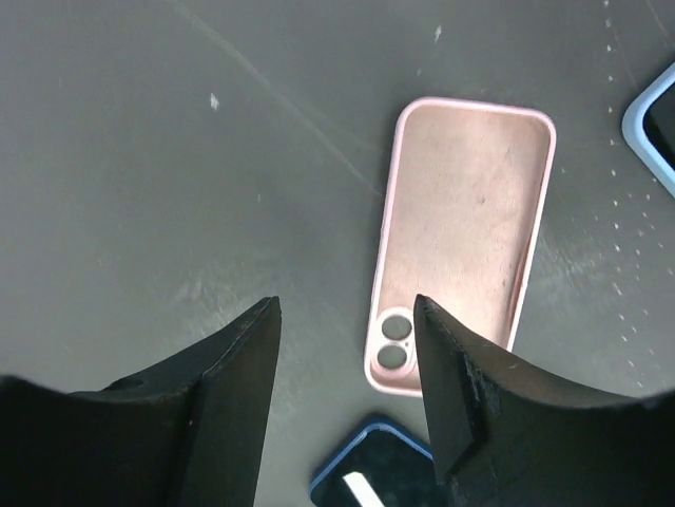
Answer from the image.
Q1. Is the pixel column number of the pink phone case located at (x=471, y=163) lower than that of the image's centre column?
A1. no

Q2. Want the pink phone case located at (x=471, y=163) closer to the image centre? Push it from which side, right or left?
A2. right

